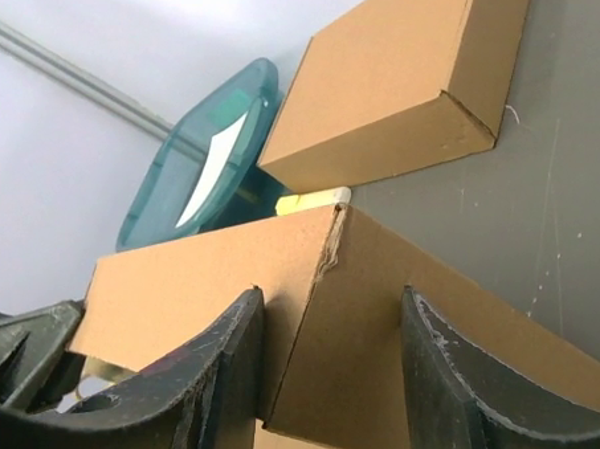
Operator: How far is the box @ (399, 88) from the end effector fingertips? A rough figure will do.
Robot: Close to 28 cm.
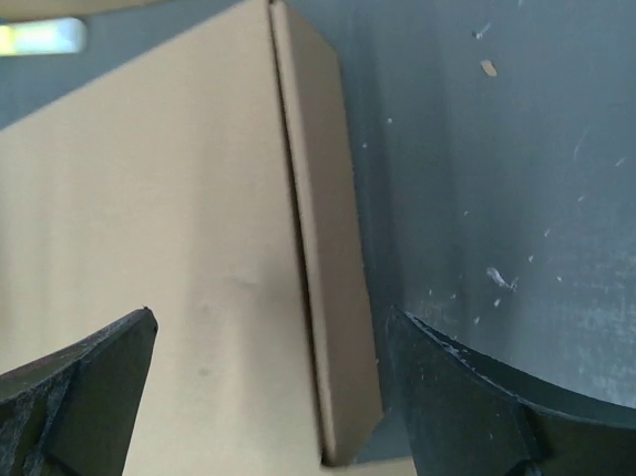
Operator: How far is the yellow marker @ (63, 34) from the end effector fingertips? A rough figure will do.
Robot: Close to 29 cm.
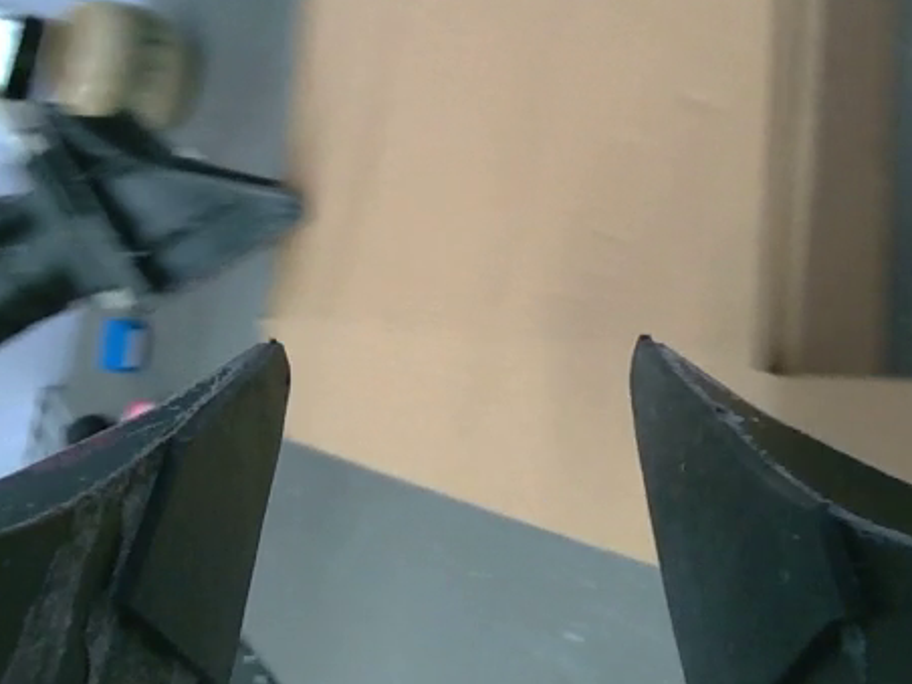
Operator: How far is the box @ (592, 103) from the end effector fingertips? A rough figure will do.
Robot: Close to 13 cm.
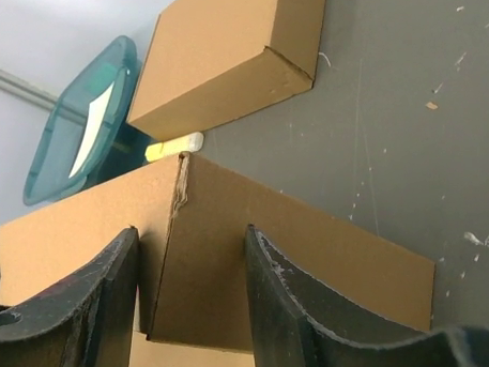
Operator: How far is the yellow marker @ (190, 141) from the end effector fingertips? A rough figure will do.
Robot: Close to 35 cm.
